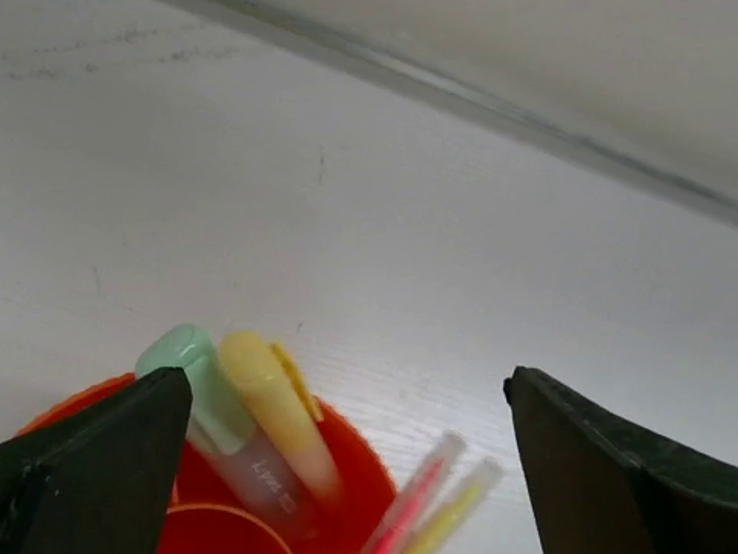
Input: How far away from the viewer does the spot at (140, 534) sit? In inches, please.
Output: 4.6 inches.
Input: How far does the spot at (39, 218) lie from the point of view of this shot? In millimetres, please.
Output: 287 millimetres.
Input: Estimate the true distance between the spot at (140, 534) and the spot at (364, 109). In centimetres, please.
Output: 29.0 centimetres.
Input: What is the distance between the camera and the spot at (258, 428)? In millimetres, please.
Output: 173 millimetres.
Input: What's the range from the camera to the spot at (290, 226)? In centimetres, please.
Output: 32.4 centimetres.
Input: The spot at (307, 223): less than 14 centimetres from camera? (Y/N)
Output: N.
